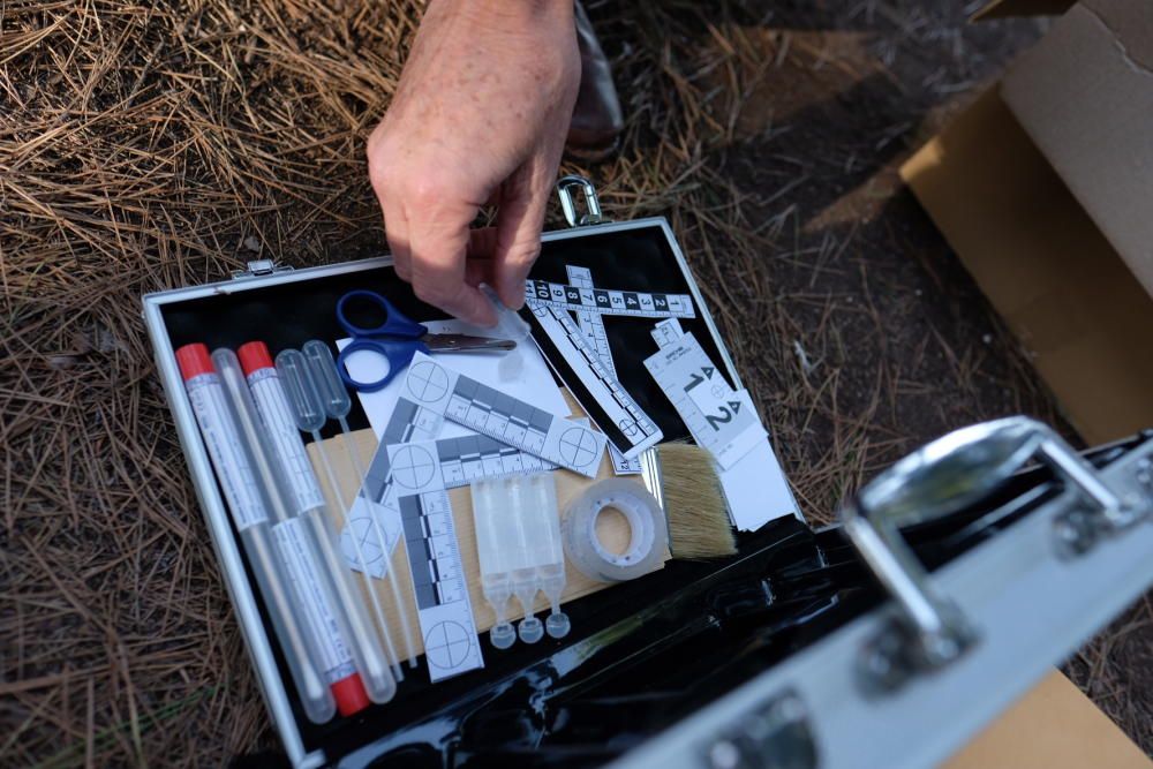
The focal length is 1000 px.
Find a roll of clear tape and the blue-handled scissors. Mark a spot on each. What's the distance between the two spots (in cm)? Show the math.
Roll of clear tape: at (638, 537), depth ≈ 47.4 cm
Blue-handled scissors: at (397, 340), depth ≈ 47.6 cm
Gap in the image plane ≈ 14.8 cm
Depth gap = 47.6 - 47.4 = 0.2 cm
Distance = √(gap in the image plane² + depth gap²) = √(14.8² + 0.2²) = 14.8 cm
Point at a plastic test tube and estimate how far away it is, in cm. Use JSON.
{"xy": [253, 524], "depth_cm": 40.6}
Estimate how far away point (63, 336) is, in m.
0.460
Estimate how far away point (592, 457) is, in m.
0.488
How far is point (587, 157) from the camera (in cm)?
63.7
